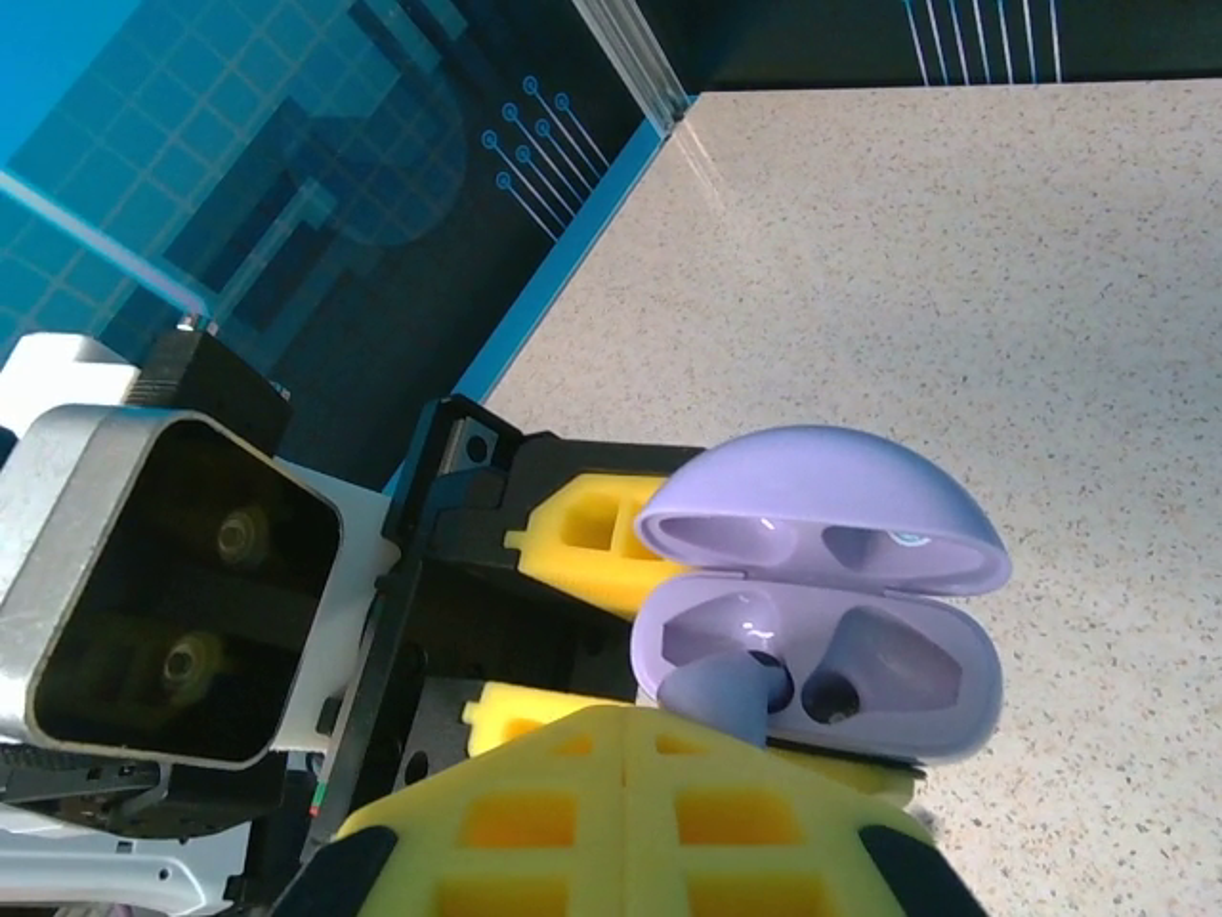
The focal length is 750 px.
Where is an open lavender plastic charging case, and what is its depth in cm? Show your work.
Location: (821, 640)
Opposite edges: (809, 745), (831, 428)
Size in pixels = √((831 - 809)² + (745 - 428)²) = 318 px
Real size ≈ 4.1 cm
Distance from the camera = focal length · real size / size in pixels = 750 · 4.1 / 318 = 9.7 cm
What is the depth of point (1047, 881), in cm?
35.6
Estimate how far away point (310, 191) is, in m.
0.675
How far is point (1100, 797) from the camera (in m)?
0.361
